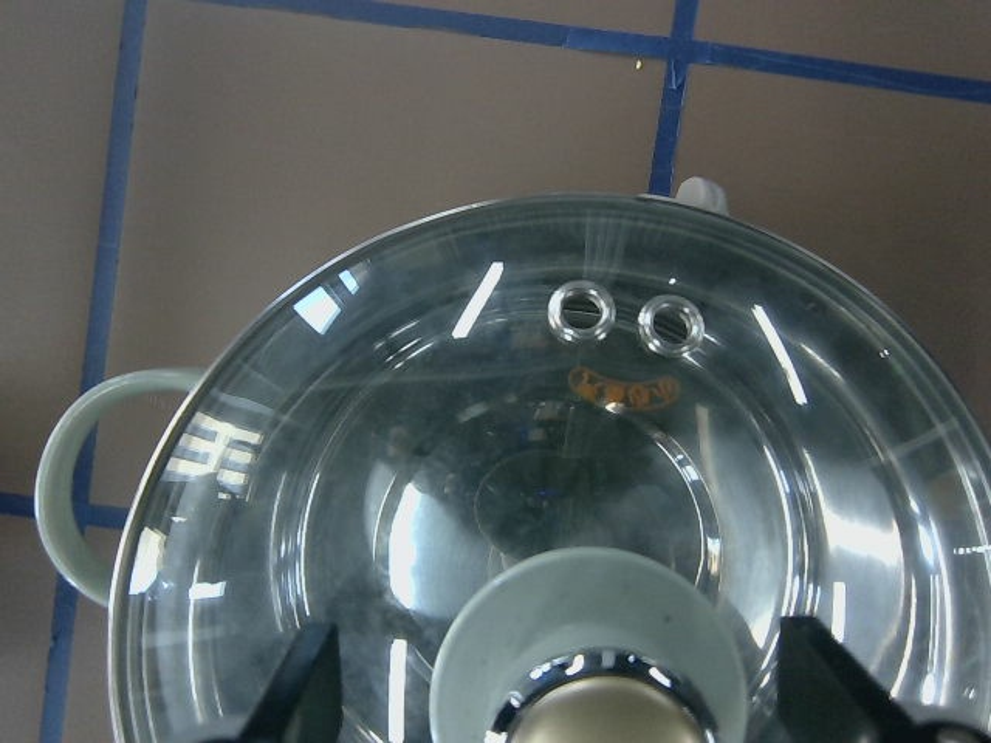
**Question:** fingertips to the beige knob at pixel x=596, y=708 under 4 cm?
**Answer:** yes

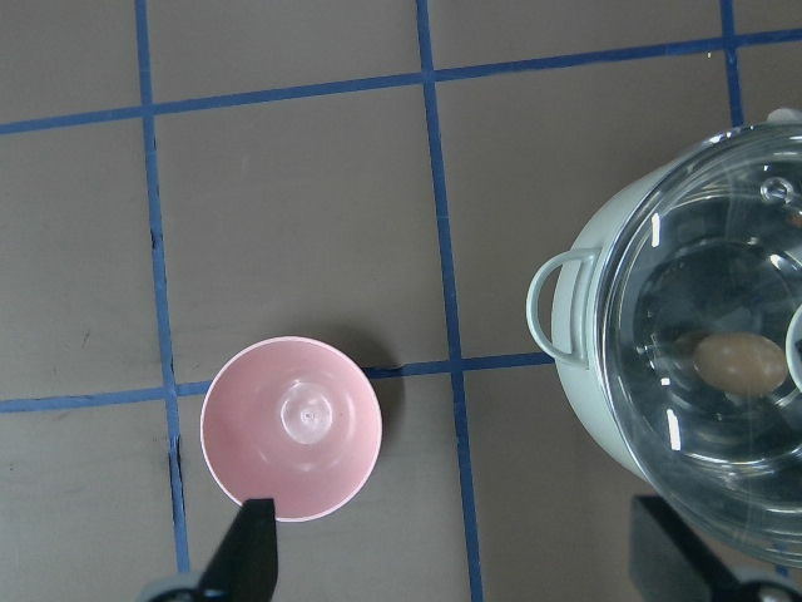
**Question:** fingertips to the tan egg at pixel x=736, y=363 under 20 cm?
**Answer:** no

